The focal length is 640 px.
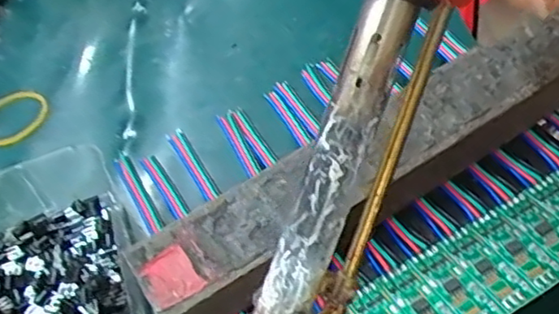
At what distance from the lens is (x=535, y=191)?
0.706 feet

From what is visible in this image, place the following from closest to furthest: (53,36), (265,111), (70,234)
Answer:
1. (70,234)
2. (265,111)
3. (53,36)

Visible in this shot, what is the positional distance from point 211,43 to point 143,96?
46 millimetres

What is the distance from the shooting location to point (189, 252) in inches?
7.72

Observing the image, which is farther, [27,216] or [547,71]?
[27,216]

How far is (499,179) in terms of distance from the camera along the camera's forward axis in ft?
0.728

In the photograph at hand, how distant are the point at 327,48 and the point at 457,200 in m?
0.121

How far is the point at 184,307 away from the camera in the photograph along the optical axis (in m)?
0.184

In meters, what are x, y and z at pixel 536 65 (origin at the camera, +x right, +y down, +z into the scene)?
(0.090, -0.032, 0.224)

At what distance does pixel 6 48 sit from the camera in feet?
1.133

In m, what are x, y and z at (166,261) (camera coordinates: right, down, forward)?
(-0.035, 0.032, 0.195)

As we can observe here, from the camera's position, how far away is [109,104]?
30.0cm

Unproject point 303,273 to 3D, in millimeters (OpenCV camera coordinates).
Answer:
(6, 27, 150)

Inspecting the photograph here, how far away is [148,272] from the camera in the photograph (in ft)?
0.636

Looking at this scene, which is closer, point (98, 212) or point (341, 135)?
point (341, 135)

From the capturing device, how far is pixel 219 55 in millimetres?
314

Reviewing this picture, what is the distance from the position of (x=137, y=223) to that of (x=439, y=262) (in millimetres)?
119

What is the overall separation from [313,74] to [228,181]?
5.7cm

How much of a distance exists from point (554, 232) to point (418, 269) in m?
0.045

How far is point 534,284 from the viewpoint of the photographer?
0.627ft

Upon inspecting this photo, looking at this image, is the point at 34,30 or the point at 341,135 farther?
the point at 34,30

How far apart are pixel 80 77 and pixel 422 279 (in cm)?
19.8

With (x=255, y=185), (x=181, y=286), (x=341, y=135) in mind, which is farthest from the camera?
(x=255, y=185)
